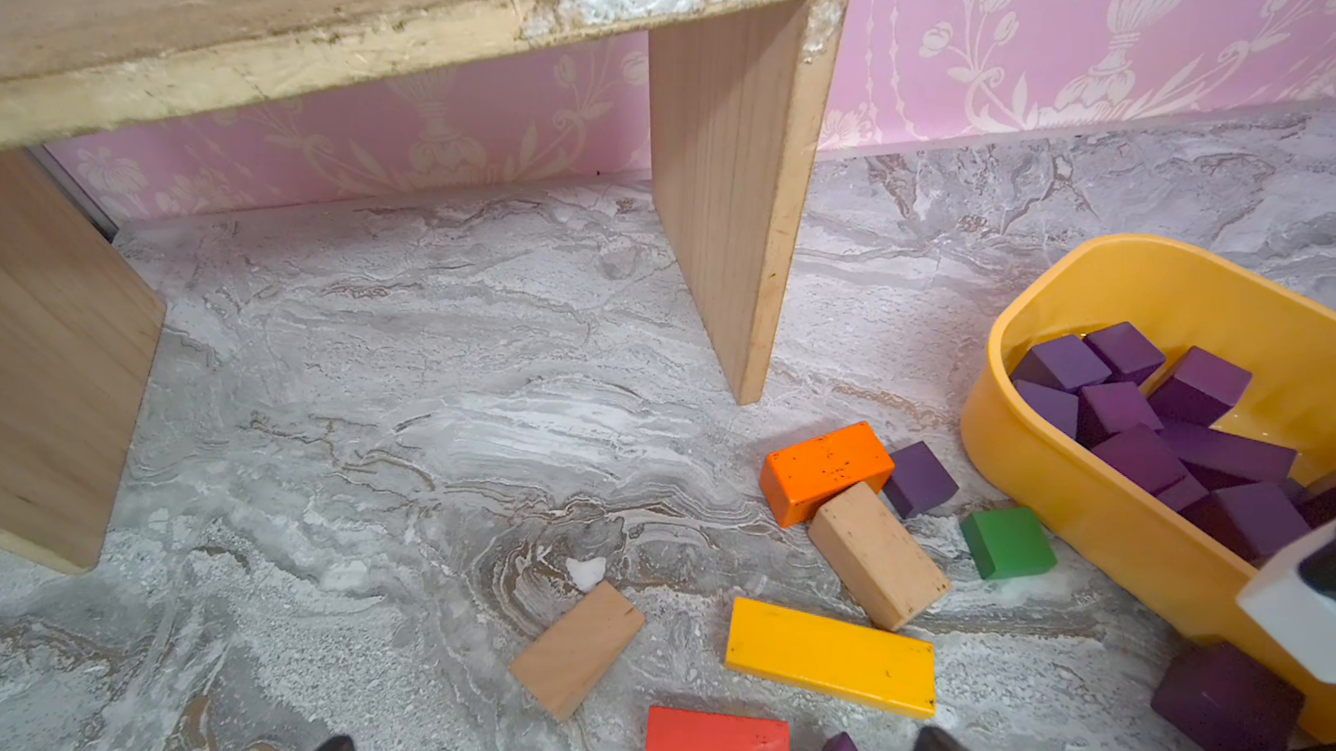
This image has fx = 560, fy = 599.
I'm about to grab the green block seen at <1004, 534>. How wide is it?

3.6 cm.

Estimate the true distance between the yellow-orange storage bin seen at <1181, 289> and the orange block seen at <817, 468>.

23.0 cm.

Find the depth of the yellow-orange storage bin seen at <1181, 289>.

30.8 cm.

